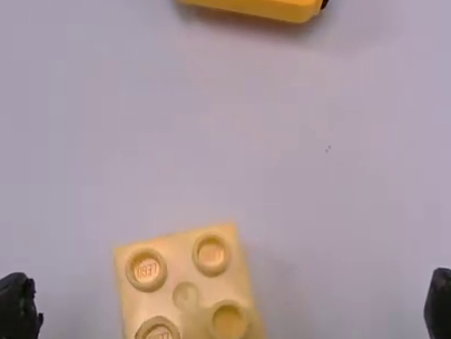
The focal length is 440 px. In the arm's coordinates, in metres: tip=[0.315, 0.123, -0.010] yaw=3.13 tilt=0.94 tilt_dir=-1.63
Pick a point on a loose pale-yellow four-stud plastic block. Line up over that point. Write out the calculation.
Loose pale-yellow four-stud plastic block: pixel (194, 322)
Spot straight below the gripper: (229, 302)
Offset right in the image ≈ -0.008 m
Offset up in the image ≈ -0.005 m
Image right, in the arm's axes = (cos(yaw), sin(yaw)) = (cos(3.13), sin(3.13)) = (-1.000, 0.012)
Image up, in the arm's axes = (-sin(yaw), cos(yaw)) = (-0.012, -1.000)
Move = offset right × image right + offset up × image up = -0.008 × (-1.000, 0.012) + (-0.005) × (-0.012, -1.000) = (0.008, 0.005) m
Target = tip + move = (0.315, 0.123) + (0.008, 0.005) = (0.323, 0.128) m
Length of the move = √(0.008² + 0.005²) = 0.009 m
Lined up to begin with (within 0.02 m)? 0.009 < 0.02, so yes
